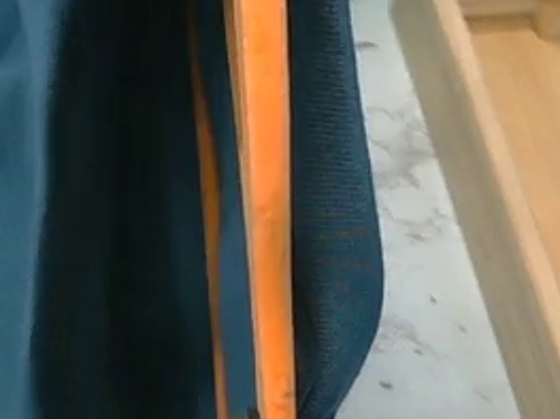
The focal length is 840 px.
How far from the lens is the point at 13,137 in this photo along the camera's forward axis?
0.419m

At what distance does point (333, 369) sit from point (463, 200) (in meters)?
0.369

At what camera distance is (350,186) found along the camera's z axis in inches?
5.25

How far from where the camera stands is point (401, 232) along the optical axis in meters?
0.488

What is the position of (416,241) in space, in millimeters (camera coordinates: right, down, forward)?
(79, 19, 487)

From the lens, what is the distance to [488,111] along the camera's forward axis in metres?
0.471

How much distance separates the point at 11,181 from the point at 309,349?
1.034 feet

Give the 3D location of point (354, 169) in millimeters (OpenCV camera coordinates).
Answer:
(12, -6, 133)

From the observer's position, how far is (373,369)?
447mm

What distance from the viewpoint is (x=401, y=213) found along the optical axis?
49.3 centimetres

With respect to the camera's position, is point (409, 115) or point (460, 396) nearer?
point (460, 396)

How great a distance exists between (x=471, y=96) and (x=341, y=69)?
36.1cm

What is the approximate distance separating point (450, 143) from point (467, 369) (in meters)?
0.134

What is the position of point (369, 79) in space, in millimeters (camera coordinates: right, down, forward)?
(55, -79, 530)

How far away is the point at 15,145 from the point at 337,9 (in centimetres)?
32.3

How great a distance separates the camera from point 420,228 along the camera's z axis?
49.1 centimetres

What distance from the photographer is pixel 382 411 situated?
1.431 ft

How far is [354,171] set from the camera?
0.436ft

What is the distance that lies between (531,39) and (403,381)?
0.258 m
